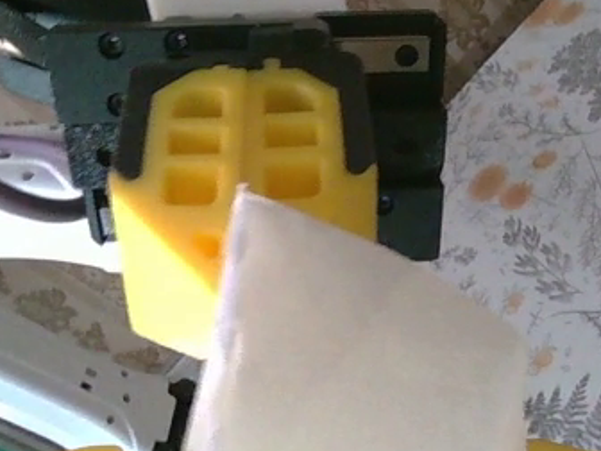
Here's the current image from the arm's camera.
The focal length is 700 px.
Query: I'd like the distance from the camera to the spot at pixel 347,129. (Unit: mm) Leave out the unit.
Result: 139
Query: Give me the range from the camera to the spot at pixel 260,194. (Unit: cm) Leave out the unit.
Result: 12.8
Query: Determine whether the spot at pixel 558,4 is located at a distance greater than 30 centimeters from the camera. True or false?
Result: True.
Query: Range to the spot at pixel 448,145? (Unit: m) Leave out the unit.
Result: 0.700
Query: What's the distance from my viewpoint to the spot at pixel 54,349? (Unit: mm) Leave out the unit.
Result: 467
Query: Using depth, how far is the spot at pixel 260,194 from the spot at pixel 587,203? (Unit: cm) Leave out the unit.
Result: 45.7
